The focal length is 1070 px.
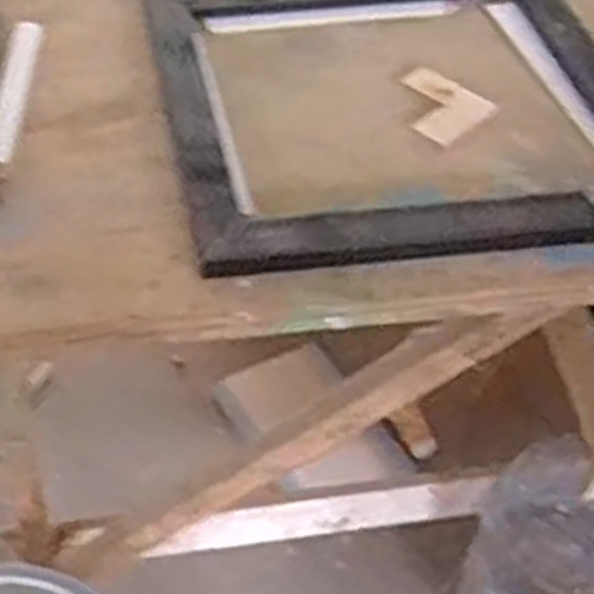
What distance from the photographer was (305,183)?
3.301ft

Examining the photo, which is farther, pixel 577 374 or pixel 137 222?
pixel 577 374

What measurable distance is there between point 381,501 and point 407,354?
42.5 cm

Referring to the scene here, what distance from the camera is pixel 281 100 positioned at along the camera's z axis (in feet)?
3.48

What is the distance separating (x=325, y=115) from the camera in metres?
1.04

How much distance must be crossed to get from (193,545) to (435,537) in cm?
38.3

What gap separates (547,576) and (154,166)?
27.11 inches

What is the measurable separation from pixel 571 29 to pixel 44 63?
0.54 metres

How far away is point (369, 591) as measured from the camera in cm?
156.0

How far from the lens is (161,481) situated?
1.67m

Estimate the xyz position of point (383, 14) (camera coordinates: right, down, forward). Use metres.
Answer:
(0.091, -0.303, 1.145)

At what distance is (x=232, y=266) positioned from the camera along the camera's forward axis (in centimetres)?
85.9

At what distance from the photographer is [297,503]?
1476 mm

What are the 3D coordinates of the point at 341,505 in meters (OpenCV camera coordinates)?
(0.057, 0.282, 1.488)

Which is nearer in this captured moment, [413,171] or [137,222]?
[137,222]

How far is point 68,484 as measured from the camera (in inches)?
63.49

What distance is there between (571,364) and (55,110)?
547 mm

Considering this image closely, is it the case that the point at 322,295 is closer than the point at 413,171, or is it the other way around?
the point at 322,295

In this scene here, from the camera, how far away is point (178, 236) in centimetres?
87.8

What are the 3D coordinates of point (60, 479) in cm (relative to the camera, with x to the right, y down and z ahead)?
(-36.1, 27.8, 161.1)

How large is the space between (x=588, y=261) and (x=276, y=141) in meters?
0.31
